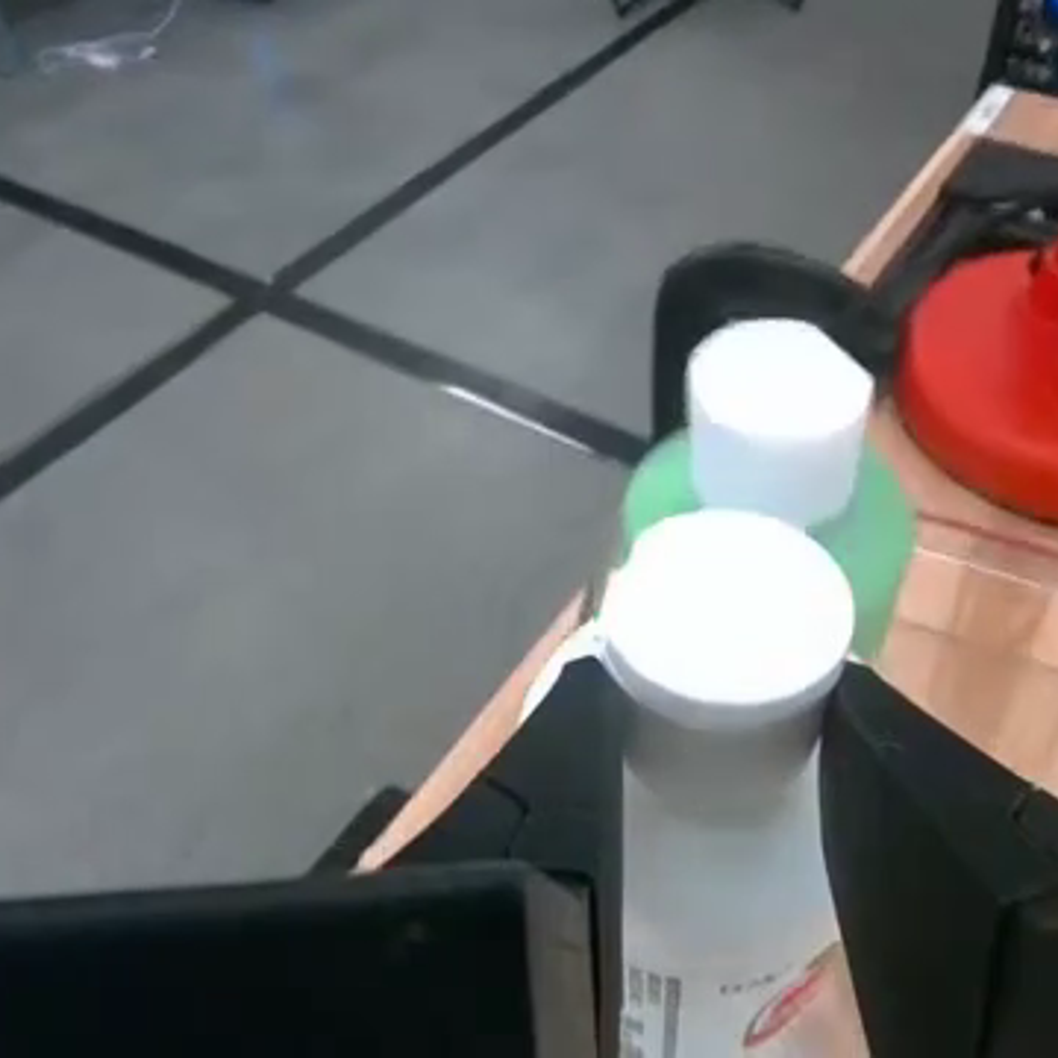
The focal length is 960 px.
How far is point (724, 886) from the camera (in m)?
0.109
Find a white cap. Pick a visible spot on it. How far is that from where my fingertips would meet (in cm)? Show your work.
Where the fingertips would meet: at (758, 706), depth ≈ 11.0 cm
White cap: at (777, 383), depth ≈ 15.4 cm
Forward = object depth - fingertip depth = 15.4 - 11.0 = 4.4 cm
Right of the fingertips ≈ 0.7 cm
Down from the fingertips ≈ -4.4 cm
Straight-line distance = sqrt(forward^2 + right^2 + down^2) = sqrt(4.4^2 + 0.7^2 + (-4.4)^2) = 6.3 cm
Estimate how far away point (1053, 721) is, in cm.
29.6
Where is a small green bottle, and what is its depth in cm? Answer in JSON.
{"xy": [771, 456], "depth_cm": 14.9}
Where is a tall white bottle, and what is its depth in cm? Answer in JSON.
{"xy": [727, 618], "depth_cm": 9.8}
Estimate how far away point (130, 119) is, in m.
2.377
